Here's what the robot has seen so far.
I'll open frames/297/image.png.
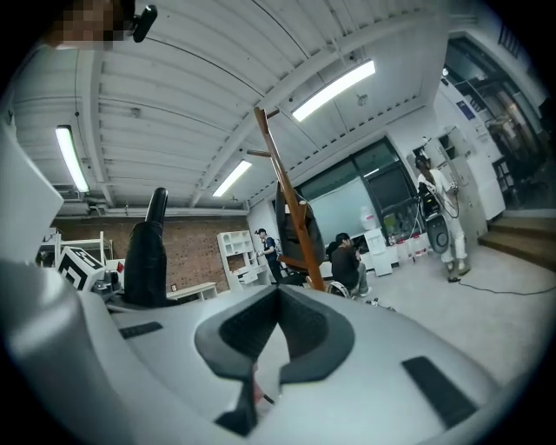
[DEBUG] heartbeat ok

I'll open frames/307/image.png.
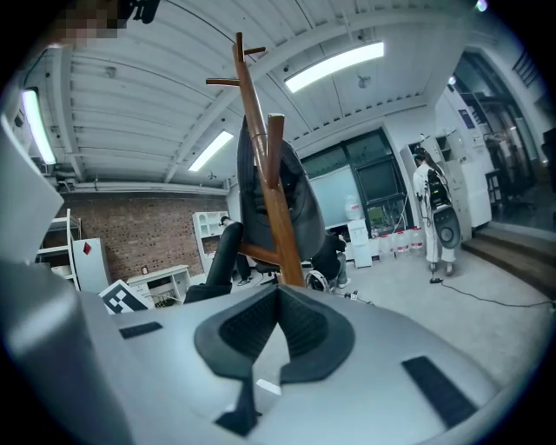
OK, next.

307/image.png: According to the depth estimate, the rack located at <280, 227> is 0.16 m from the camera.
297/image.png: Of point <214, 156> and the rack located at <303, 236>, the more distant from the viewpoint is point <214, 156>.
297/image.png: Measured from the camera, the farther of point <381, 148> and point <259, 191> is point <259, 191>.
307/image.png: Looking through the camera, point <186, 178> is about 2.55 m away.
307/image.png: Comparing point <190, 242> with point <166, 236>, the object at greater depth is point <190, 242>.
